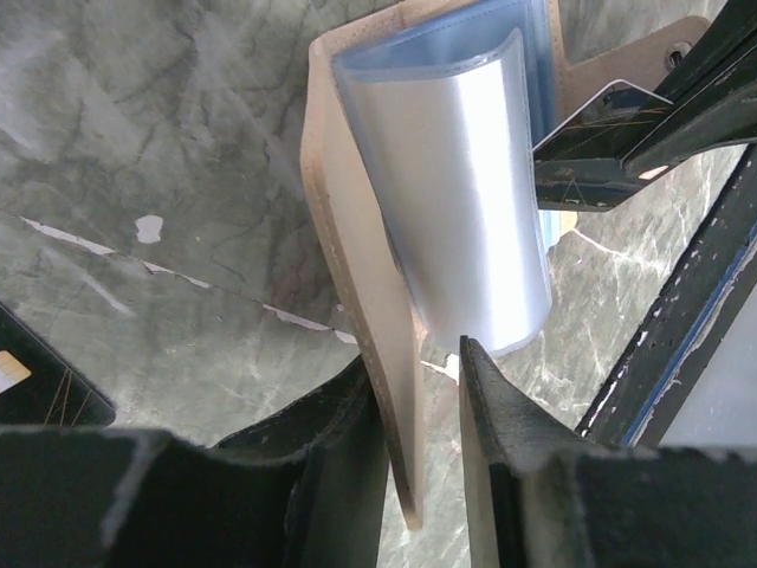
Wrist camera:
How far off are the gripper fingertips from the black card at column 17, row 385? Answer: About 3.9 inches
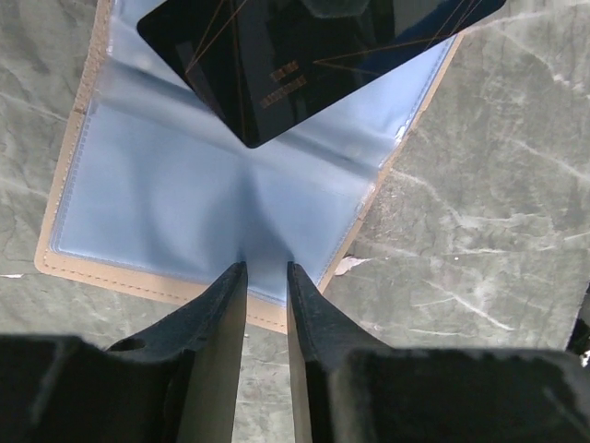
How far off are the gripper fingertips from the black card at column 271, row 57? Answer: About 2.9 inches
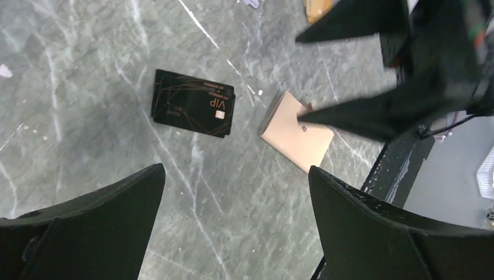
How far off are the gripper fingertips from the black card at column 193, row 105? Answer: About 6.3 inches
